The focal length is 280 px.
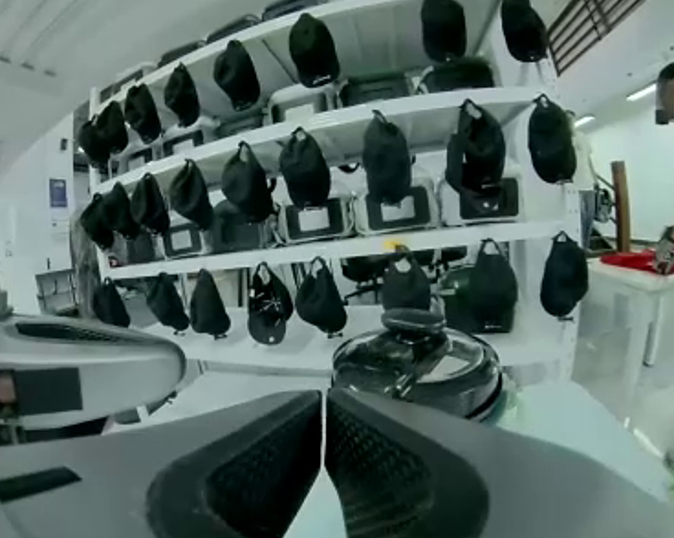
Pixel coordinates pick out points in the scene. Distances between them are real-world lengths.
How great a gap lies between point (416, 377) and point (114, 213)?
130.7cm

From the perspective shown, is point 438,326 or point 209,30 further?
point 209,30

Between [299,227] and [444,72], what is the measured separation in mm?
826

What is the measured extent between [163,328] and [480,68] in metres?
1.816

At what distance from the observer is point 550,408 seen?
480 millimetres

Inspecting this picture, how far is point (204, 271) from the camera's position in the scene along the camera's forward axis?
38.69 inches

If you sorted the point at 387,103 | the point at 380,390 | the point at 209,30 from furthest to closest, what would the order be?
the point at 209,30 → the point at 387,103 → the point at 380,390

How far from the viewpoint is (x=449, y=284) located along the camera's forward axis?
3.351ft

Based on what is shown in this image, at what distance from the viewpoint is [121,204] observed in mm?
993

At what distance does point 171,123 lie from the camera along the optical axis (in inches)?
44.76

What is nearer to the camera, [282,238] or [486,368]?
[486,368]

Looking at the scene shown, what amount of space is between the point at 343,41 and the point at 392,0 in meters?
0.295

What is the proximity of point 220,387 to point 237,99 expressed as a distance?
5.230 feet

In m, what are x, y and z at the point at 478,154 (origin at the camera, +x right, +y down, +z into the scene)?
(0.385, -0.304, 0.668)

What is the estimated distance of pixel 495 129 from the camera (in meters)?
0.646

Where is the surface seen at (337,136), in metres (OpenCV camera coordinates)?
(0.006, -0.496, 0.968)

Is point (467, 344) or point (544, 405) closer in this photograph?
point (467, 344)

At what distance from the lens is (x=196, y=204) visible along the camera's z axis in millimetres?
894

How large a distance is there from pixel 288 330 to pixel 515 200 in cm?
106.5

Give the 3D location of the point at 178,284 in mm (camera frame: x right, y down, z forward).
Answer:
(-671, 72, 1075)

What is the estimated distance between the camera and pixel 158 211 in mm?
969

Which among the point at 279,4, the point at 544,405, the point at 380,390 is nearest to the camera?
the point at 380,390

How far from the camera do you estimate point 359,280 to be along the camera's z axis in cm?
278.8
